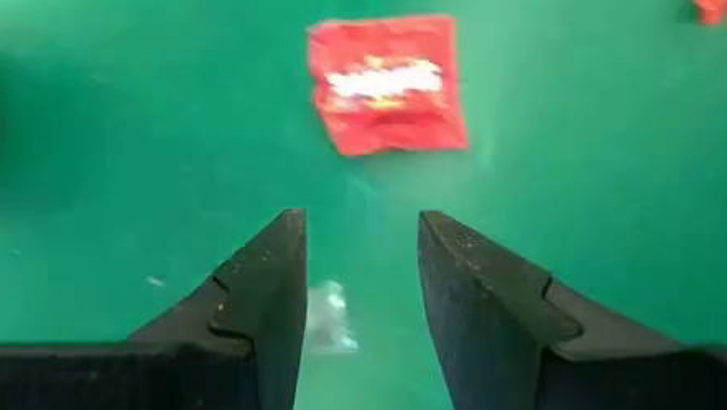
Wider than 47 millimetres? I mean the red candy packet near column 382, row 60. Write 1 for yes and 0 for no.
1
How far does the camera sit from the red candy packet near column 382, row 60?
about 11.3 inches
